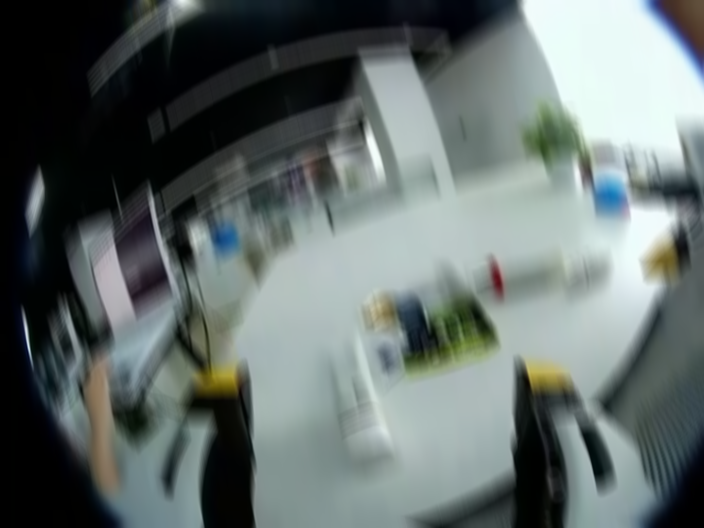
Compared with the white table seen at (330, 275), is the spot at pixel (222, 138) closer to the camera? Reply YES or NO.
NO.
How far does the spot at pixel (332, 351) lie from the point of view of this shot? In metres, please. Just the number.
0.32
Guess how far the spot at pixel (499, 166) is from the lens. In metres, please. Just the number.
2.40
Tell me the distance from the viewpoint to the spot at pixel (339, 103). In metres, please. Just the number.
3.65
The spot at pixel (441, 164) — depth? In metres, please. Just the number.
2.66
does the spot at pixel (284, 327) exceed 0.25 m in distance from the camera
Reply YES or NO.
YES.
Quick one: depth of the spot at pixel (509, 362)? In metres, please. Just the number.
0.20
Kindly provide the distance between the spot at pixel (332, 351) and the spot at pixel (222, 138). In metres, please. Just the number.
4.36
